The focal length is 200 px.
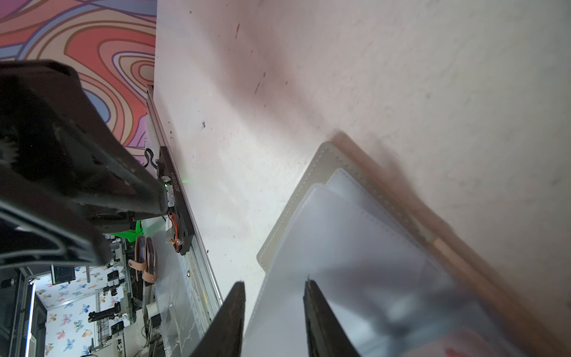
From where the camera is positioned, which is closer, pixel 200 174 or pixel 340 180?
pixel 340 180

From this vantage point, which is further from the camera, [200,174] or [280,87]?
[200,174]

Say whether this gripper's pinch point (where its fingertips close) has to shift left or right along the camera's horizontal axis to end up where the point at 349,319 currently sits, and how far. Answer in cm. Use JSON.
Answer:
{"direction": "right", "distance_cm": 3.9}

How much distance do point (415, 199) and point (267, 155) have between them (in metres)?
0.09

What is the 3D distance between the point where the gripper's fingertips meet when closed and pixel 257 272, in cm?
8.3

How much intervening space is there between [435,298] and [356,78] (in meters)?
0.09

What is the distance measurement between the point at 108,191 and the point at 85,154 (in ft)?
0.08

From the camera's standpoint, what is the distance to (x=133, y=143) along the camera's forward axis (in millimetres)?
589

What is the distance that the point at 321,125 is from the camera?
10.5cm

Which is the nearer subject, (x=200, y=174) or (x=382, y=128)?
(x=382, y=128)

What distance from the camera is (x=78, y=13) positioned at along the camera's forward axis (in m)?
0.38

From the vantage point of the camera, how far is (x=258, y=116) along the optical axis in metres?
0.15

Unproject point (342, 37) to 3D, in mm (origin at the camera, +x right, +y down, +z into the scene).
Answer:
(31, -61, 93)

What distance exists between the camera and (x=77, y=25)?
0.39m

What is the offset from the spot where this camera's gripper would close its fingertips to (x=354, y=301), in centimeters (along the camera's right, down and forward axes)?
(4.0, 0.6, 0.3)

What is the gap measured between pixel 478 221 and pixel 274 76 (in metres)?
0.12

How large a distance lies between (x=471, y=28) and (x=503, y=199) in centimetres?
4.9

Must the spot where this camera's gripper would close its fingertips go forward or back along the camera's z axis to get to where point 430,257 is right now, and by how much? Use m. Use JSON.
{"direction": "back", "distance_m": 0.021}

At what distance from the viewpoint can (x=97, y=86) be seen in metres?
0.46

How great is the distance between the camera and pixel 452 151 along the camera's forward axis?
0.218 feet

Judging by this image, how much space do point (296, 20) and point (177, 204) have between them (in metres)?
0.30

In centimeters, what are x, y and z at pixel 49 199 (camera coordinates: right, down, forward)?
(-7.6, 0.7, 6.7)

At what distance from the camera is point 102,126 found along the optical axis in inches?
3.79

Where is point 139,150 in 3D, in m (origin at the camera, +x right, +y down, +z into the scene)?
(-0.411, -0.080, 0.608)

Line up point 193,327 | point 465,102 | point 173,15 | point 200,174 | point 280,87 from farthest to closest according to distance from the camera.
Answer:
point 193,327 > point 173,15 > point 200,174 > point 280,87 > point 465,102

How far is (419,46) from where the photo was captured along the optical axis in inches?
2.77

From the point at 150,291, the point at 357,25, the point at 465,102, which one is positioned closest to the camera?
the point at 465,102
